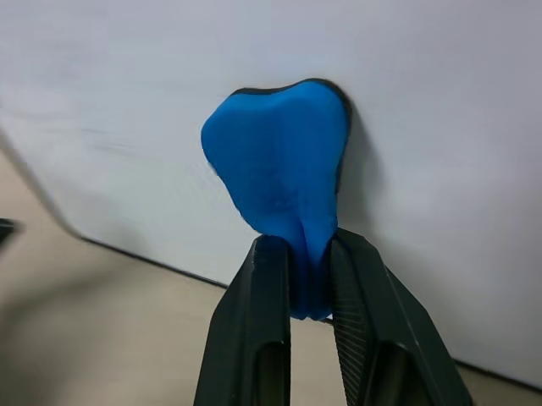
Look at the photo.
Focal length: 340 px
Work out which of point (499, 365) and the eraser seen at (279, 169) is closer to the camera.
the eraser seen at (279, 169)
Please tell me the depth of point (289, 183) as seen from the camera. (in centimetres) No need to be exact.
9 centimetres
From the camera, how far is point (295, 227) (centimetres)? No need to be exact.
9 centimetres
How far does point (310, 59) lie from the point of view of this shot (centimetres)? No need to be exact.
7 centimetres
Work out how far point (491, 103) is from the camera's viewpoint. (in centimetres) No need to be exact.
7 centimetres
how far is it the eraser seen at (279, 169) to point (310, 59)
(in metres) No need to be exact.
0.03 metres
